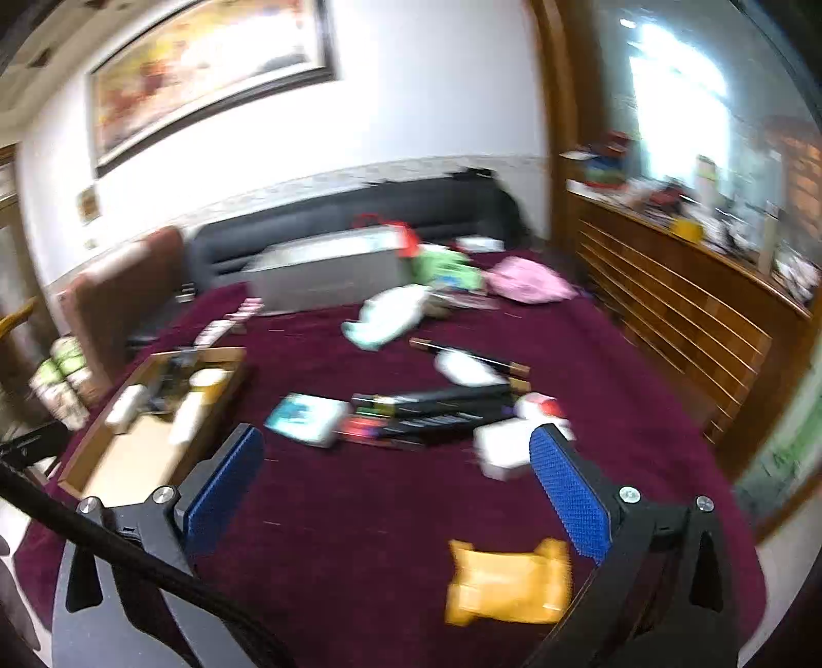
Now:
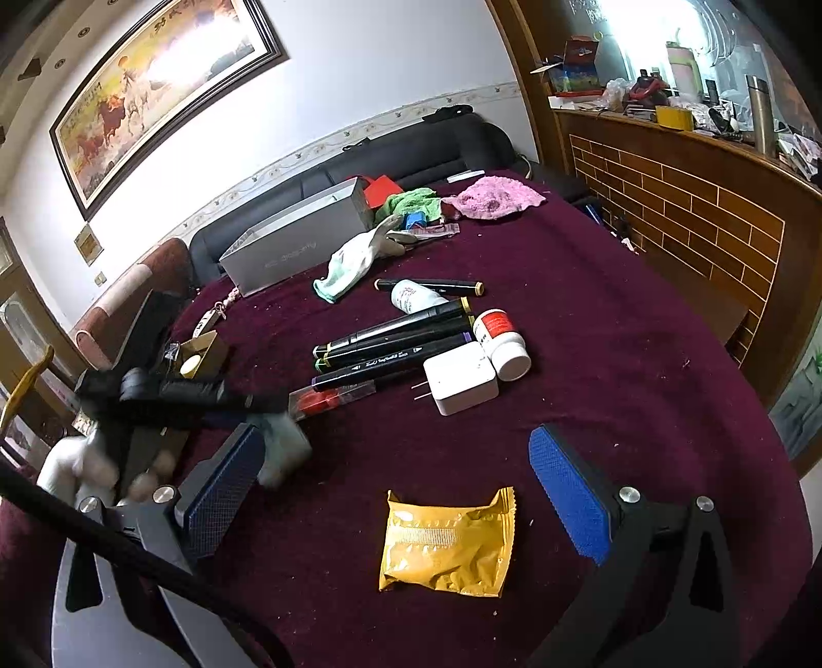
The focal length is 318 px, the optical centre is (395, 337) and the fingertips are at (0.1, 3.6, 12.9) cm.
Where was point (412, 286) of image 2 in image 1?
[462, 357]
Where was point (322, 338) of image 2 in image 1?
[363, 386]
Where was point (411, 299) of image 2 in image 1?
[462, 370]
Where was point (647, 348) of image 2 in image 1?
[654, 441]
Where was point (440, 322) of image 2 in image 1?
[492, 397]
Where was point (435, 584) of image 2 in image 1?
[505, 617]
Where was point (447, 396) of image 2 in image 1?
[503, 463]
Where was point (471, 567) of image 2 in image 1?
[532, 602]
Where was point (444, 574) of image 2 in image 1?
[512, 608]
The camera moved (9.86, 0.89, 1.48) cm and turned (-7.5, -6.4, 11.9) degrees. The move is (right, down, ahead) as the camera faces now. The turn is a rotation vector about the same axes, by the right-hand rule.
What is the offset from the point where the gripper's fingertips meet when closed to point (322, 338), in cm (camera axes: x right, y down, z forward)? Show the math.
In image 1: (363, 386)
Lens distortion: small
With the camera's turn undone = (363, 386) rotated by (7.5, 6.4, -11.9) degrees = (405, 346)
Disparity in x = 405 − 322 = 83 px
Pixels from centre = 405 − 395 = 10 px
Depth = (focal length × move right − pixels from centre × move ahead) ÷ disparity = (318 × 9.86 − 10 × 1.48) ÷ 83 = (3135.48 − 14.8) ÷ 83 = 3120.68 ÷ 83 = 37.6 cm
Right of the camera = (x − centre x) × depth ÷ focal length = (322 − 395) × 37.6 ÷ 318 = -8.6 cm
Down from the camera = (y − centre y) × depth ÷ focal length = (338 − 337) × 37.6 ÷ 318 = 0.1 cm
From the fingertips = (right, down, depth) − fingertips = (-8.6, 0.1, 37.6) − (0.1, 3.6, 12.9) = (-8.7, -3.5, 24.7) cm
Between the fingers? no
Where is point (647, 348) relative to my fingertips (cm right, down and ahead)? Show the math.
In image 1: (654, 441)
Lens distortion: too large to triangulate
Depth ≈ 19.6 cm
Right of the camera ≈ 20.4 cm
Down from the camera ≈ 0.9 cm
From the fingertips = (right, down, depth) − fingertips = (20.4, 0.9, 19.6) − (0.1, 3.6, 12.9) = (20.3, -2.7, 6.7) cm
Between the fingers? no
